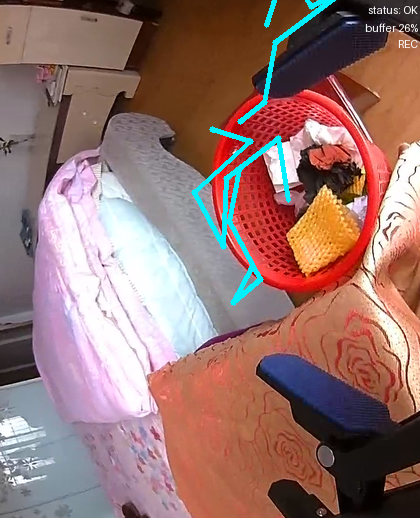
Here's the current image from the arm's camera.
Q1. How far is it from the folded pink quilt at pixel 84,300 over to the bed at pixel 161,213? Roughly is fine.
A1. ~36 cm

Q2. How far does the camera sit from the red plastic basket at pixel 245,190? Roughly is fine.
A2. It's 40 cm away.

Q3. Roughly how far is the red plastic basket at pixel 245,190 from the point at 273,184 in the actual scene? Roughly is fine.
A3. Roughly 5 cm.

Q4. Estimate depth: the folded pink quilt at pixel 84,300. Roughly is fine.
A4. It's about 84 cm away.

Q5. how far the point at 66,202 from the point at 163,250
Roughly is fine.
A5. Approximately 36 cm.

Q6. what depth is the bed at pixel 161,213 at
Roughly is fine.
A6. Its depth is about 99 cm.

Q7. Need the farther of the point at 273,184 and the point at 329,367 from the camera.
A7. That would be the point at 273,184.

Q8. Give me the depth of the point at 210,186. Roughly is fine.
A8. Its depth is about 112 cm.

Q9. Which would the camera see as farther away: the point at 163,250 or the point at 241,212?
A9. The farther one is the point at 163,250.

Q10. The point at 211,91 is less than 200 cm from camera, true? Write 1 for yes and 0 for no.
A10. 1

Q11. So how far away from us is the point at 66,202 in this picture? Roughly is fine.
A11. Close to 96 cm.

